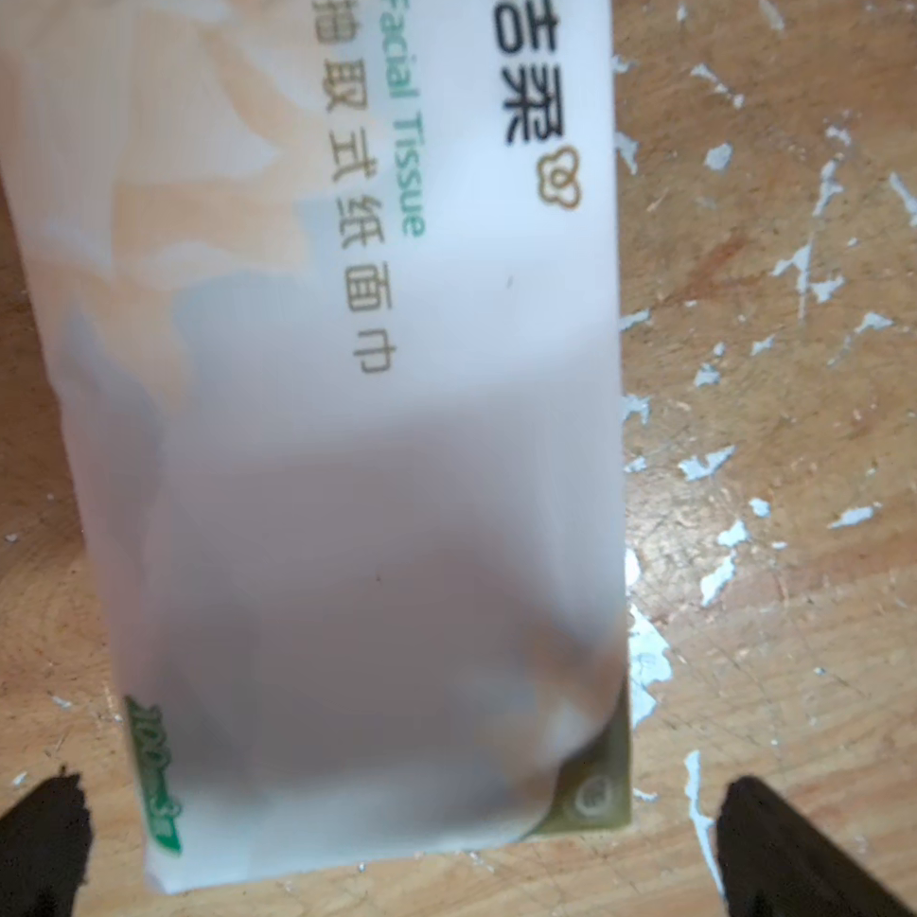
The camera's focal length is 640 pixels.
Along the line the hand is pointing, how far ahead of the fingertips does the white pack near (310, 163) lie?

3.0 cm

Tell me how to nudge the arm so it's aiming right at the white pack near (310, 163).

left: 1.1 cm, up: 8.1 cm

